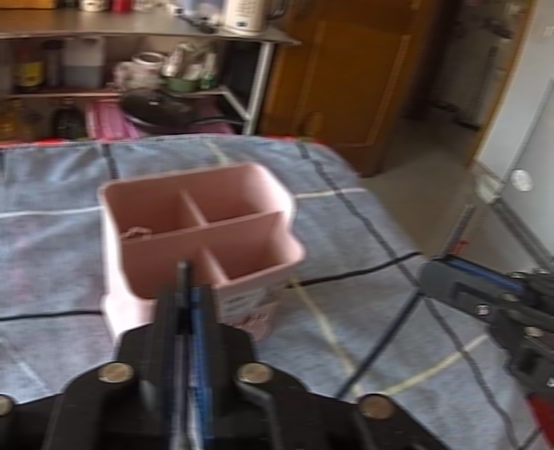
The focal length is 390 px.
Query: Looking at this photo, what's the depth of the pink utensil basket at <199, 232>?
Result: 1.0 feet.
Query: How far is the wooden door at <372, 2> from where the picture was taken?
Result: 4.7 feet.
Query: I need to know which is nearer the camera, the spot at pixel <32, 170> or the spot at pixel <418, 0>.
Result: The spot at pixel <32, 170>.
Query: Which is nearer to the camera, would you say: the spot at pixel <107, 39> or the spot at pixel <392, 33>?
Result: The spot at pixel <107, 39>.
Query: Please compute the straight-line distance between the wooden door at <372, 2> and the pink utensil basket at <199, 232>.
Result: 5.0 feet.
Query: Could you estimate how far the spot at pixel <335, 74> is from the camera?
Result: 5.2 feet.
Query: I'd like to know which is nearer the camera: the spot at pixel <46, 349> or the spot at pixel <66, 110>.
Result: The spot at pixel <46, 349>.
